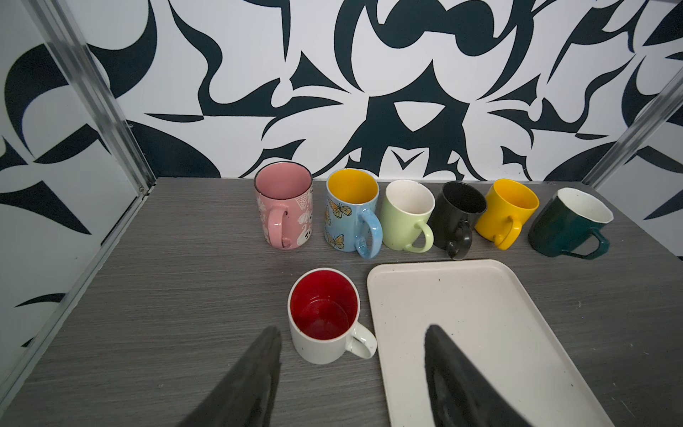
If a hook dragged the yellow mug at (508, 205) horizontally until it lined up with the picture's centre, would it move right or left? left
From the camera's view, which side of the gripper, right or left, is the same side the handle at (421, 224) is on? right
